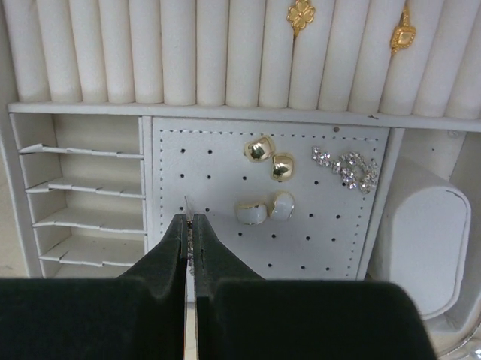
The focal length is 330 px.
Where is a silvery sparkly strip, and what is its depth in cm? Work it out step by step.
Location: (357, 172)
Opposite edges: (313, 150), (376, 182)
Size in pixels = √((376 − 313)² + (182 − 150)²) = 71 px
Actual size ≈ 3.2 cm
Depth = focal length × actual size ÷ size in pixels = 330 × 3.2 ÷ 71 = 14.9 cm
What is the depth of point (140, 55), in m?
0.139
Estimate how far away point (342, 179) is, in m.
0.145
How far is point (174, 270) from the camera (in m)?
0.082
